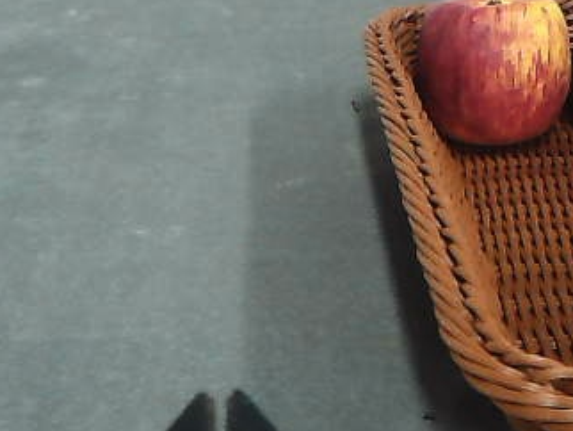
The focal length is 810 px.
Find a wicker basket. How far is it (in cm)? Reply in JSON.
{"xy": [525, 228], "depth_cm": 33.9}
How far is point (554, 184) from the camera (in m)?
0.366
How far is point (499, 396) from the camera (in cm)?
20.2
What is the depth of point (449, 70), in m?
0.372
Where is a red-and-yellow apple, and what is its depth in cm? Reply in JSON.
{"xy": [495, 52], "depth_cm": 35.9}
